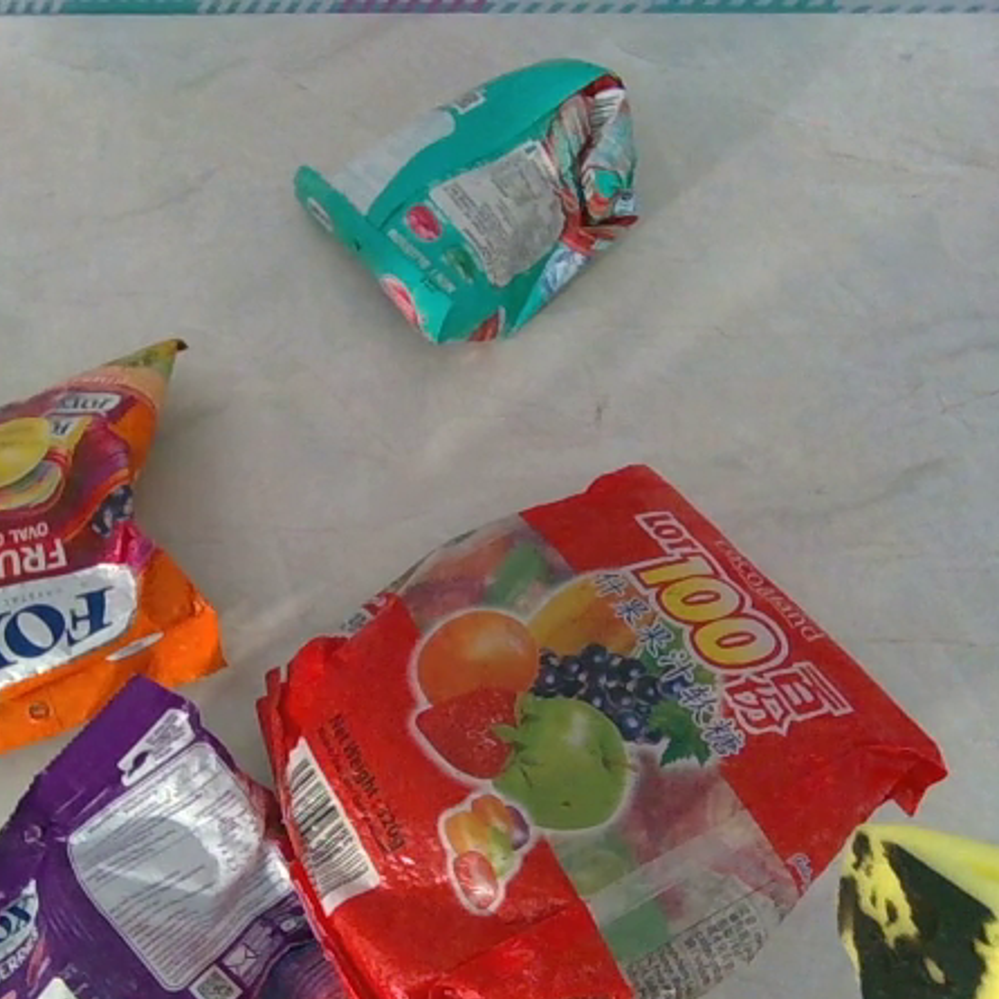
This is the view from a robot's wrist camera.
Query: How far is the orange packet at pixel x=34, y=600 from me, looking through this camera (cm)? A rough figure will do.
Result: 31 cm
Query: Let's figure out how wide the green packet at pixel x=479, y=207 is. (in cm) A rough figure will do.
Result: 11 cm
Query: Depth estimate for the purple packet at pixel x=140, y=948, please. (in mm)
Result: 262 mm
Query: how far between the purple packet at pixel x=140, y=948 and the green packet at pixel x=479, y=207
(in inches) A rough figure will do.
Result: 12 in
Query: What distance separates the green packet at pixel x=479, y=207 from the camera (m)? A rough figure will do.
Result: 0.35 m
